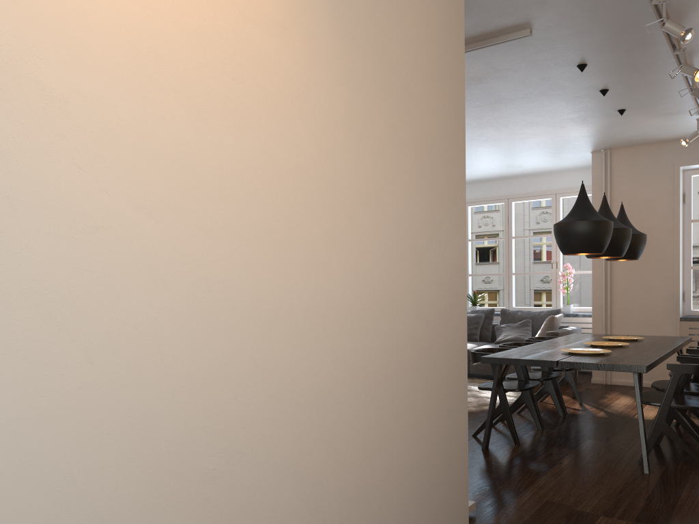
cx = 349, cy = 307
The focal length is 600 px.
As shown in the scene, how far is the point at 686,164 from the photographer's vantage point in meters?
6.67

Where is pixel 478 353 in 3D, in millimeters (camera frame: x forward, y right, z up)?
(4728, 1008, -364)

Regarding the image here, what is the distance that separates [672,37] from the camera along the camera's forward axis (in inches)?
154

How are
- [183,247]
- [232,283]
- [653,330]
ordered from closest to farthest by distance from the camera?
[183,247]
[232,283]
[653,330]

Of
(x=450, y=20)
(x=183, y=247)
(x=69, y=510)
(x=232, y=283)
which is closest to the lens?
(x=69, y=510)

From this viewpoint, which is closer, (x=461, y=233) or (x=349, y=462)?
(x=349, y=462)

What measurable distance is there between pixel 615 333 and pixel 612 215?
8.69 feet

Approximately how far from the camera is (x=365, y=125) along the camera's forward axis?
81.9 inches

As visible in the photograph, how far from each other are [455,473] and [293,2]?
1.97 metres

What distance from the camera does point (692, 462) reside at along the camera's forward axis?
400cm

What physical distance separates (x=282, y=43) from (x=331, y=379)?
1.01m

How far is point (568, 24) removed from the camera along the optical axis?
3721 mm

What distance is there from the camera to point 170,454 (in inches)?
55.7

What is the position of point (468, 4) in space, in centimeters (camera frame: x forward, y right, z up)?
(343, 68, 172)

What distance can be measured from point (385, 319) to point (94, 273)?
1.15 meters

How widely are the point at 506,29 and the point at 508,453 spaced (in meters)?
2.82

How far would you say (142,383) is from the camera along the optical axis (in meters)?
1.35

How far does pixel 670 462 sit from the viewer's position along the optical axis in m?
3.99

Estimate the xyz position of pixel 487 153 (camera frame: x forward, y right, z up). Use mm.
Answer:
(7274, 1666, 1851)

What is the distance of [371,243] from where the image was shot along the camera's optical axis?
2116mm

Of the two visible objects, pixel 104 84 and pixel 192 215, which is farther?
pixel 192 215

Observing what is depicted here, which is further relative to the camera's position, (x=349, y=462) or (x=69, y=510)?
(x=349, y=462)

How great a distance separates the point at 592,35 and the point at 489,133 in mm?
2424
